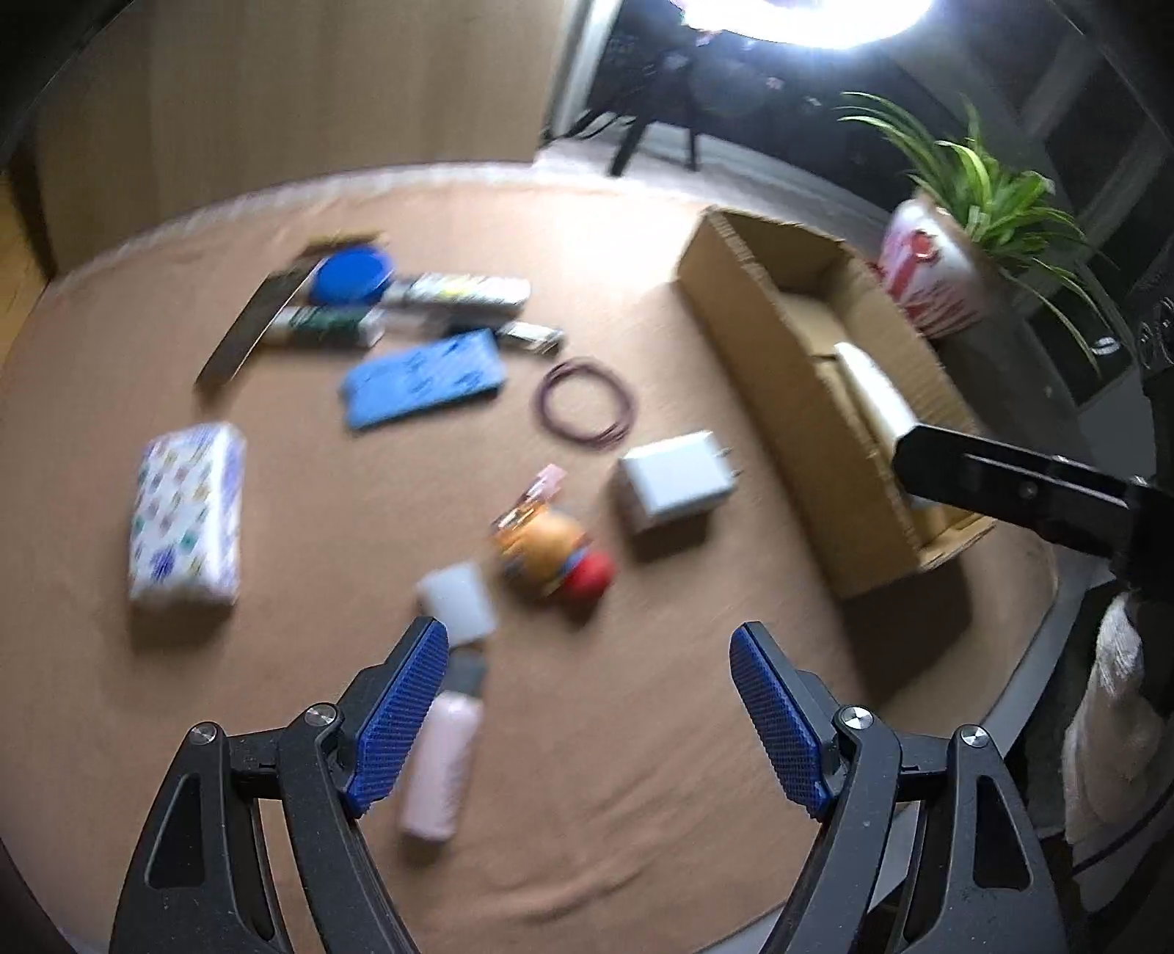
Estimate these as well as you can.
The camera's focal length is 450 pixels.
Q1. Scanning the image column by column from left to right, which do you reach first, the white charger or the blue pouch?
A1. The blue pouch.

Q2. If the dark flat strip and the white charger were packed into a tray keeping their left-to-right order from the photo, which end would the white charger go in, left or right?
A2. Right.

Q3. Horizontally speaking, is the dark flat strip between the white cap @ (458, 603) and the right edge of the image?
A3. No.

